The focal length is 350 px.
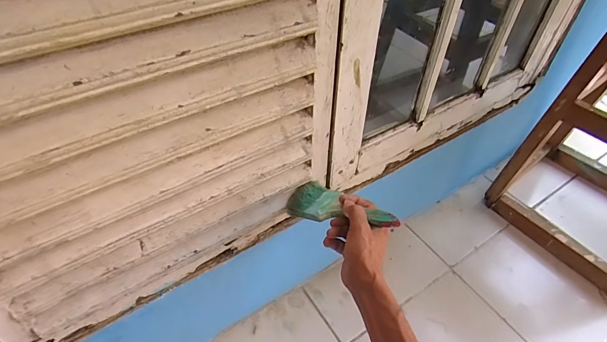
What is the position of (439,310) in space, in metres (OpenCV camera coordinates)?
(0.311, 0.319, 0.806)

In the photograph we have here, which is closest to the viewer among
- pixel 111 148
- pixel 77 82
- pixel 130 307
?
pixel 77 82

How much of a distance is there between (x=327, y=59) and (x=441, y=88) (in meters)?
0.627

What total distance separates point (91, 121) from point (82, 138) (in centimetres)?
1.7

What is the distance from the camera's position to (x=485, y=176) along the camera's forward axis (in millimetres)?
1041

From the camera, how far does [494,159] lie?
1.017m

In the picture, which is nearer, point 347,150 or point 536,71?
point 347,150

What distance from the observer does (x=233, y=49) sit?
1.165 ft

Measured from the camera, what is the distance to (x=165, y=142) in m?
0.385

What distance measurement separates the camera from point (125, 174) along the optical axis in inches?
14.63

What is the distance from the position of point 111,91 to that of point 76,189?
105mm

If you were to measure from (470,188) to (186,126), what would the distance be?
2.850ft

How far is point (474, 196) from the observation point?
0.978 m

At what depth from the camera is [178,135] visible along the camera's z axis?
0.391m

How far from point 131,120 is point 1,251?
187mm

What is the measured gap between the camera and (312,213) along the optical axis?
0.540m

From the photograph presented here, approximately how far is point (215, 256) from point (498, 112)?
0.753m

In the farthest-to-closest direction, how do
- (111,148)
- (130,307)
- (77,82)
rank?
(130,307)
(111,148)
(77,82)

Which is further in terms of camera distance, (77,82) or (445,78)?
(445,78)

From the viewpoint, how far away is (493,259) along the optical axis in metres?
0.854

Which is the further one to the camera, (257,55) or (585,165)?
(585,165)

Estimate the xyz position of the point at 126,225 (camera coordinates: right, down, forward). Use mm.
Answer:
(-213, 66, 425)

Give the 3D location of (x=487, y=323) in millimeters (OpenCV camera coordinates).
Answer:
(395, 327, 760)
